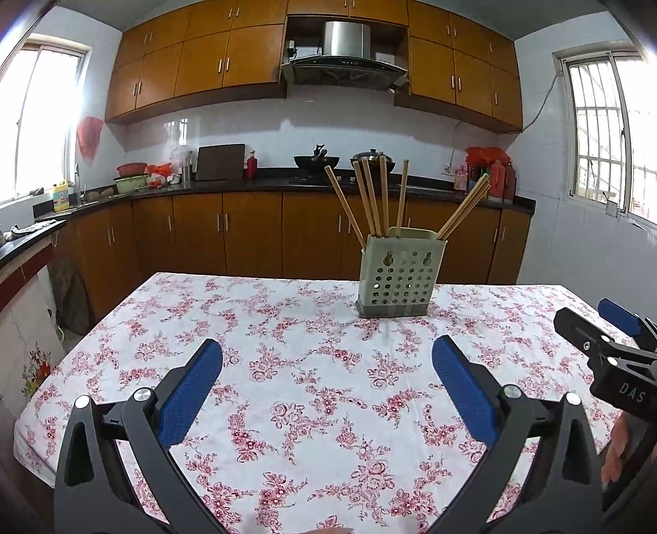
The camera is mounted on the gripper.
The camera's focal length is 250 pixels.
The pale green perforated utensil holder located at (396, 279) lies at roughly 0.40 m from the camera.
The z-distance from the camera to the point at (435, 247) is 0.38 m.
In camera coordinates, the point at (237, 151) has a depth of 1.81 m.
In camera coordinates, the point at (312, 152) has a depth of 1.89 m.
